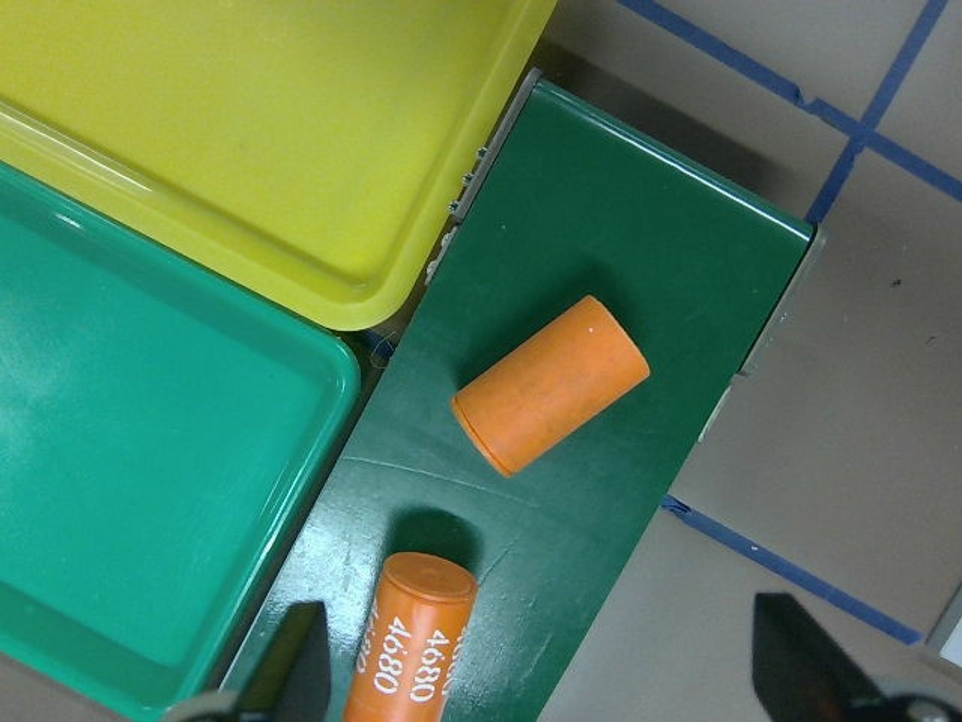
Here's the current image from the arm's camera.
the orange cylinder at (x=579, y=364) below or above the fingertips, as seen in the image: above
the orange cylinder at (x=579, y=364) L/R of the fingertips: right
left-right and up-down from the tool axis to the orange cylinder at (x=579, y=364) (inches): right: 1.2, then up: 1.6
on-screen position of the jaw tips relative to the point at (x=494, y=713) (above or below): above
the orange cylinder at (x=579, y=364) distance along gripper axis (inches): 6.0
